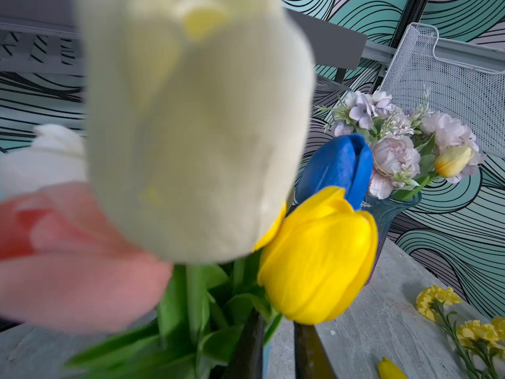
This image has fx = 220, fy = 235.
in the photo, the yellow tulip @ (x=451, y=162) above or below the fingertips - above
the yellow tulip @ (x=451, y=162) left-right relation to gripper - right
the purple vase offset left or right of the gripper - right 16.5 centimetres
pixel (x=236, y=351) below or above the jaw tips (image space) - below
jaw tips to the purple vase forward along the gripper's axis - 22.4 centimetres
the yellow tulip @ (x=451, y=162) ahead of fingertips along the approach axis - 21.9 centimetres
